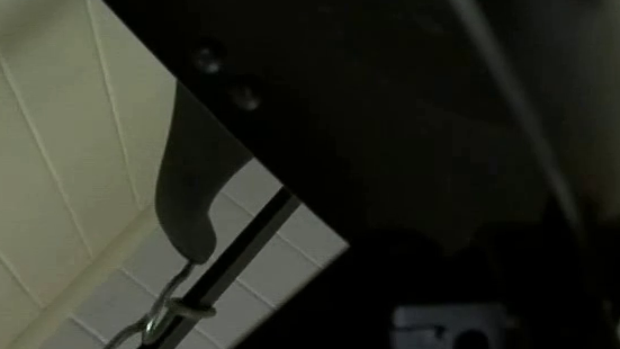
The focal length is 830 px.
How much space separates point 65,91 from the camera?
76.4 cm

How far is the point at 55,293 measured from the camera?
3.655ft

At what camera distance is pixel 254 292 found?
116.0 centimetres

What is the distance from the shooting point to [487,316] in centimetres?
12.4

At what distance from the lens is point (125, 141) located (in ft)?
3.111

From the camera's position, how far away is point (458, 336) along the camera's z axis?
126mm

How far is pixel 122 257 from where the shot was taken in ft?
3.839

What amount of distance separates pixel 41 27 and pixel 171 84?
0.932ft

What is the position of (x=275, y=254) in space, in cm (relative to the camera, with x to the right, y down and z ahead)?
(-4.4, 11.0, 117.8)

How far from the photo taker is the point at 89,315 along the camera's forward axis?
3.777ft

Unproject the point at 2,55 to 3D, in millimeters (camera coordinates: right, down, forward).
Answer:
(-223, -89, 649)

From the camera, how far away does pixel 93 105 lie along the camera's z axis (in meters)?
0.826

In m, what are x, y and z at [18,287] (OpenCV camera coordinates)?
(-0.318, 0.123, 0.996)
